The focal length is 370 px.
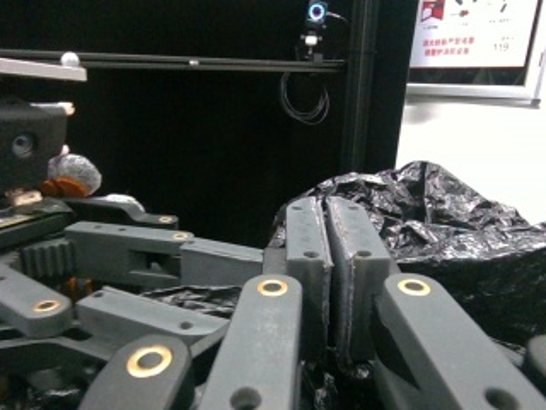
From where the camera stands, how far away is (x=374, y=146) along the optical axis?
61.22 inches

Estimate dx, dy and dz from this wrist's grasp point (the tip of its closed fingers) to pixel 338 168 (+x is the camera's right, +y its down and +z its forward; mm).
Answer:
(302, -182, 1652)

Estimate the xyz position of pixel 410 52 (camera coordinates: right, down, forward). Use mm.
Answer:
(511, -568, 1347)

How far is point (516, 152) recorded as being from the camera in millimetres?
1329

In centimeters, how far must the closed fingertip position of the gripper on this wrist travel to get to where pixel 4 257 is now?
11.1

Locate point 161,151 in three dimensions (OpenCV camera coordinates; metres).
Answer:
(-0.403, -0.195, 1.363)

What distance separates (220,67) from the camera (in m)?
1.285

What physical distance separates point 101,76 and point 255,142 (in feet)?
1.998

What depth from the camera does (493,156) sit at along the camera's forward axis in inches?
55.09

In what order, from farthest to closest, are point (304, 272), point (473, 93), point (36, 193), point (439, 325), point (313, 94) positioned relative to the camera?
point (313, 94) → point (473, 93) → point (36, 193) → point (304, 272) → point (439, 325)

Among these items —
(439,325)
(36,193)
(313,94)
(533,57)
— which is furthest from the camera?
(313,94)

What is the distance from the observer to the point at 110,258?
14.8 centimetres

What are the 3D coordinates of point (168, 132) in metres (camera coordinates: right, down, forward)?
(-0.375, -0.261, 1.352)

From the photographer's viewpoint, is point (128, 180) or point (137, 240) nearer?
point (137, 240)

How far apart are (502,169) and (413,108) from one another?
48.1cm

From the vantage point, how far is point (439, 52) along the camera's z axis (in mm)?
1484

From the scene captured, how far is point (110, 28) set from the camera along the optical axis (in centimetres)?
115.4

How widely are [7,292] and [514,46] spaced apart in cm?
158.3

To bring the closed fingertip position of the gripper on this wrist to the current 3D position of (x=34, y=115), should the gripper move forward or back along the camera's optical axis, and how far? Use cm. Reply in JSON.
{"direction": "forward", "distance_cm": 3.8}

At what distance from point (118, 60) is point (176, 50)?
21.0 cm

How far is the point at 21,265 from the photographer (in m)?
0.138

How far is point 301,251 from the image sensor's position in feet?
0.274

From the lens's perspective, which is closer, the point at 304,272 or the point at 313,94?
the point at 304,272

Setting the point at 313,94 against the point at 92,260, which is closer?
the point at 92,260

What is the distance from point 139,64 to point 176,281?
3.849 feet

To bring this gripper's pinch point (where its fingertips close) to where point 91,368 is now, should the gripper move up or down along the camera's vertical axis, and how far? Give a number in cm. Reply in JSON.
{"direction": "down", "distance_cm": 3.5}

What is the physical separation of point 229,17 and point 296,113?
45.5 cm
